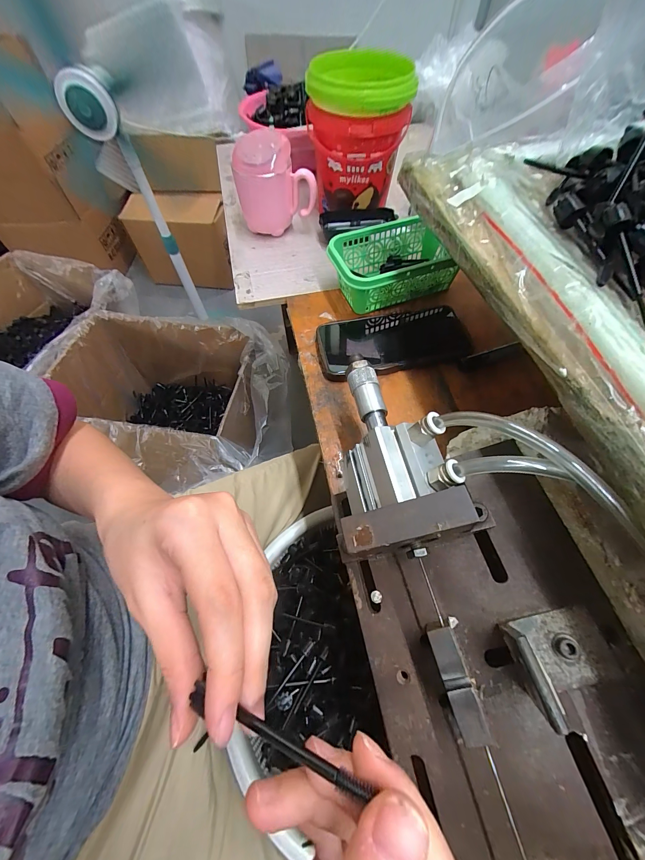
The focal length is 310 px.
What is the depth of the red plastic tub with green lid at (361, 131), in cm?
43.2
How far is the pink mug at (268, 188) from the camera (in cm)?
43.6
